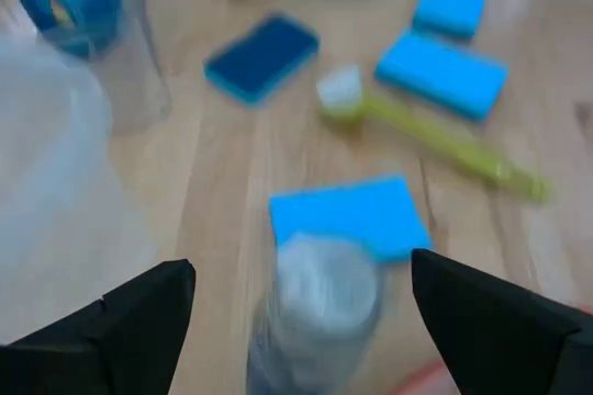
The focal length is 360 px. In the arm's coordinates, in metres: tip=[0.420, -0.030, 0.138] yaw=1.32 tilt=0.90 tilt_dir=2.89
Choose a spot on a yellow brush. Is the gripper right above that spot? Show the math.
Yellow brush: at (347, 104)
Going straight down, the gripper lands at: (299, 263)
Gap right in the image: about 0.056 m
Gap up in the image: about 0.179 m
Image right, in the arm's axes = (cos(yaw), sin(yaw)) = (cos(1.32), sin(1.32)) = (0.248, 0.969)
Image up, in the arm's axes = (-sin(yaw), cos(yaw)) = (-0.969, 0.248)
Move = gap right * image right + gap up * image up = 0.056 * (0.248, 0.969) + 0.179 * (-0.969, 0.248) = (-0.160, 0.099) m
Target = tip + move = (0.420, -0.030) + (-0.160, 0.099) = (0.260, 0.069) m
Distance to move = sqrt((-0.160)^2 + 0.099^2) = 0.188 m
Lined up (within 0.02 m)? 0.188 >= 0.02, so no
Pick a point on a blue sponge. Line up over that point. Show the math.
Blue sponge: at (365, 213)
Going straight down, the gripper lands at: (299, 263)
Gap right in the image: about 0.060 m
Gap up in the image: about 0.085 m
Image right, in the arm's axes = (cos(yaw), sin(yaw)) = (cos(1.32), sin(1.32)) = (0.248, 0.969)
Image up, in the arm's axes = (-sin(yaw), cos(yaw)) = (-0.969, 0.248)
Move = gap right * image right + gap up * image up = 0.060 * (0.248, 0.969) + 0.085 * (-0.969, 0.248) = (-0.067, 0.079) m
Target = tip + move = (0.420, -0.030) + (-0.067, 0.079) = (0.353, 0.049) m
Distance to move = sqrt((-0.067)^2 + 0.079^2) = 0.104 m
Lined up before the move (within 0.02 m)? 0.104 >= 0.02, so no
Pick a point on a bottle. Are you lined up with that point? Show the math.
Bottle: at (319, 311)
Going straight down, the gripper lands at: (299, 263)
Gap right in the image: about 0.001 m
Gap up in the image: about -0.020 m
Image right, in the arm's axes = (cos(yaw), sin(yaw)) = (cos(1.32), sin(1.32)) = (0.248, 0.969)
Image up, in the arm's axes = (-sin(yaw), cos(yaw)) = (-0.969, 0.248)
Move = gap right * image right + gap up * image up = 0.001 * (0.248, 0.969) + (-0.020) * (-0.969, 0.248) = (0.020, -0.004) m
Target = tip + move = (0.420, -0.030) + (0.020, -0.004) = (0.440, -0.034) m
Distance to move = sqrt(0.020^2 + (-0.004)^2) = 0.02040 m
Lined up (within 0.02 m)? 0.02040 >= 0.02, so no
